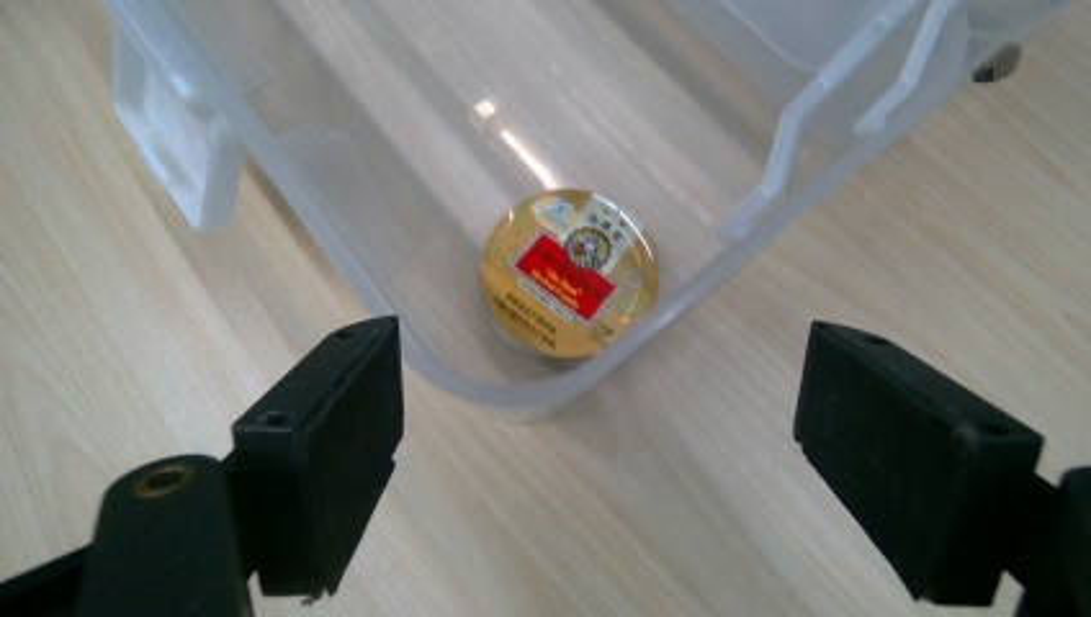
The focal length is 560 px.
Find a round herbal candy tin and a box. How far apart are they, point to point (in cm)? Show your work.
Round herbal candy tin: at (569, 271), depth: about 21.5 cm
Box: at (415, 109), depth: about 26.9 cm
Difference in the image plane: about 10.9 cm
Depth difference = 26.9 - 21.5 = 5.4 cm
Straight-line distance = sqrt(difference in the image plane^2 + depth difference^2) = sqrt(10.9^2 + 5.4^2) = 12.2 cm
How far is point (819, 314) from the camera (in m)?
0.244
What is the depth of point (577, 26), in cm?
28.5
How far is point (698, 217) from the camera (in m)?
0.256
